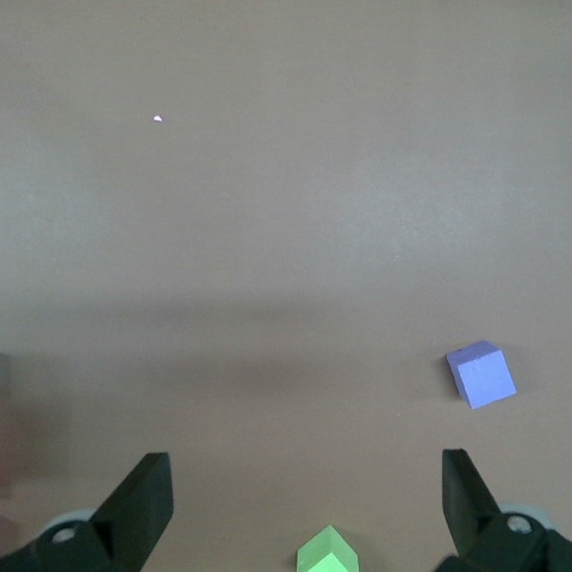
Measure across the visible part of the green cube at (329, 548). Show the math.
Actual size: about 7.1 cm
Edge pixels: (299, 548), (350, 548)
Size in the image = 350 - 299 = 51 px
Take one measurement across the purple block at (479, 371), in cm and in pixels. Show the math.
Actual size: about 7.4 cm
Edge pixels: (470, 346), (491, 402)
Size in the image = sqrt((491 - 470)^2 + (402 - 346)^2) = 60 px
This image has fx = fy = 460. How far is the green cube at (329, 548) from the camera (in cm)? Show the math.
Depth = focal length * actual size / size in the image = 460 * 7.1 / 51 = 64.0 cm
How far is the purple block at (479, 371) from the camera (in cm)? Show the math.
Depth = focal length * actual size / size in the image = 460 * 7.4 / 60 = 56.7 cm
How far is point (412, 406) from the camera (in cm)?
62.6
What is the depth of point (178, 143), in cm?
59.4
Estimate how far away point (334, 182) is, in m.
0.599
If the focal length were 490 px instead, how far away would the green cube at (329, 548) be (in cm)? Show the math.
Depth = focal length * actual size / size in the image = 490 * 7.1 / 51 = 68.2 cm
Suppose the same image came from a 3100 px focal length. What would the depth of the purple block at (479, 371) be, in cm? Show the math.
Depth = focal length * actual size / size in the image = 3100 * 7.4 / 60 = 382.3 cm
